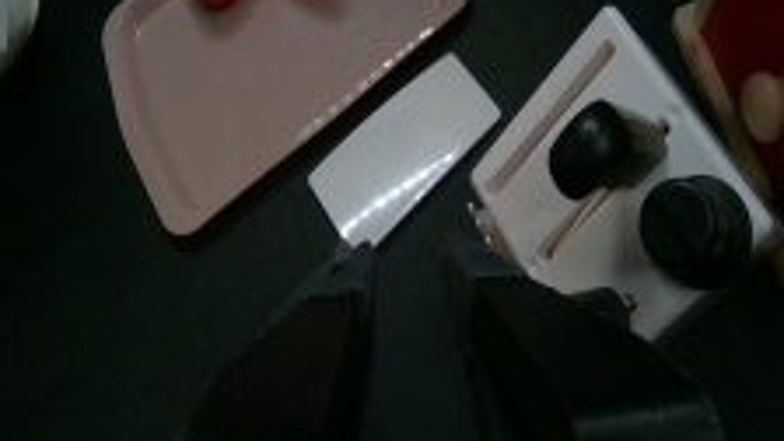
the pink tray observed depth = 359mm.
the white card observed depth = 328mm.
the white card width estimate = 55mm.
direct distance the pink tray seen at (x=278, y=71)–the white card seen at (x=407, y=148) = 98mm.
